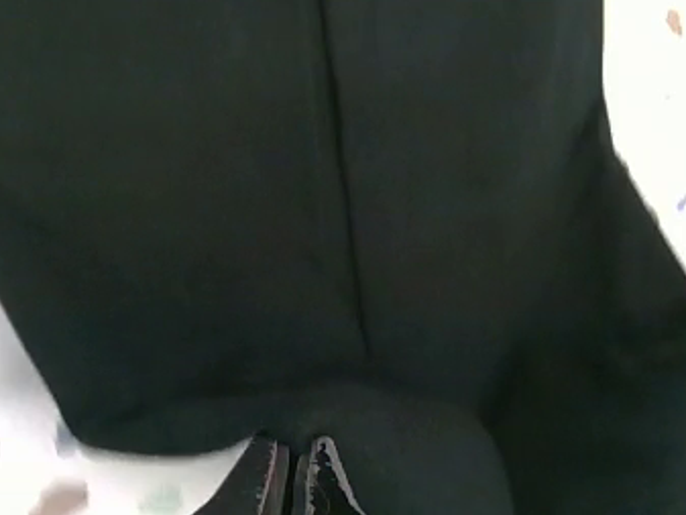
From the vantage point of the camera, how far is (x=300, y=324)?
252 millimetres

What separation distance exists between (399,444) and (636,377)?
0.08m

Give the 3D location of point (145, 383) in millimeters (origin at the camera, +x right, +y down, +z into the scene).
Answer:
(-57, 37, 228)

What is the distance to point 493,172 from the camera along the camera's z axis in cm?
28.9

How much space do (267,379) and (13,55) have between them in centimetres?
11.7

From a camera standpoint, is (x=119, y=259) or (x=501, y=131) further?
(x=501, y=131)

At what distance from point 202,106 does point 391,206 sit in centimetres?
7.3

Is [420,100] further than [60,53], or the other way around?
[420,100]

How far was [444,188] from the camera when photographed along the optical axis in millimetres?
278

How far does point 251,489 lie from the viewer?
108 millimetres

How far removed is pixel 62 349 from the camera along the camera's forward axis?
0.704 feet

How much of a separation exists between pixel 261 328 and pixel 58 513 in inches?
3.15

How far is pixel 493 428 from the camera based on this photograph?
29.4 cm

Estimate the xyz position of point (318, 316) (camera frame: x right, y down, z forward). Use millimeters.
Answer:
(-8, 19, 256)

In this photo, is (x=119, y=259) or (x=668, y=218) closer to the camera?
(x=119, y=259)

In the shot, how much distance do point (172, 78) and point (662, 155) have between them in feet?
0.76

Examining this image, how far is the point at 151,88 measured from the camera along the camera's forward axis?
221mm

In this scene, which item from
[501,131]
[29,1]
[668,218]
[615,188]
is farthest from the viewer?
[668,218]

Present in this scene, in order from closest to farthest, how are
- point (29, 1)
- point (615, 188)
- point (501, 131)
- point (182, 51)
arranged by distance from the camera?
point (29, 1) → point (182, 51) → point (501, 131) → point (615, 188)

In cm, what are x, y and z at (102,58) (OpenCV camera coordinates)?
(-6.3, -5.2, 21.3)

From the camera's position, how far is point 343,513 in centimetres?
9.9

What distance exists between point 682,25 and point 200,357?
0.26m

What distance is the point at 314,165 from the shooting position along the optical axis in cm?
25.0
